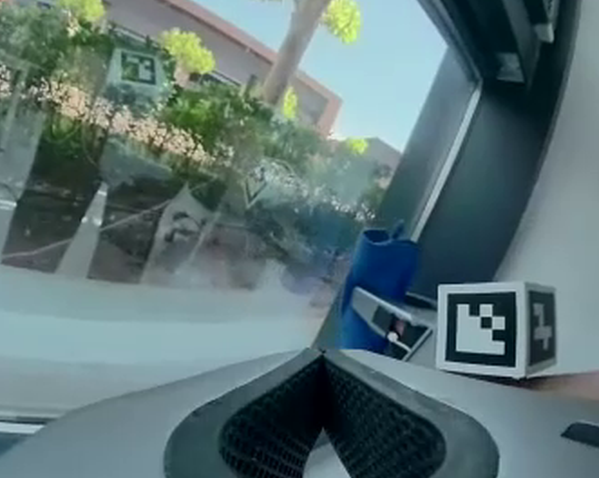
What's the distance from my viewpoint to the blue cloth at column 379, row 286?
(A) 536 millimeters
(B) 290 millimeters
B
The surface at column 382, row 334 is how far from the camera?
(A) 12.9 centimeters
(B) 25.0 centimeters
B
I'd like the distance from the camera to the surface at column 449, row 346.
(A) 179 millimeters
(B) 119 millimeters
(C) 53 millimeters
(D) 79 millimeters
A
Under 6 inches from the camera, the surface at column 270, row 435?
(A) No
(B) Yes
B
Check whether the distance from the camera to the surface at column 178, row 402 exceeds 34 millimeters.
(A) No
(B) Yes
B
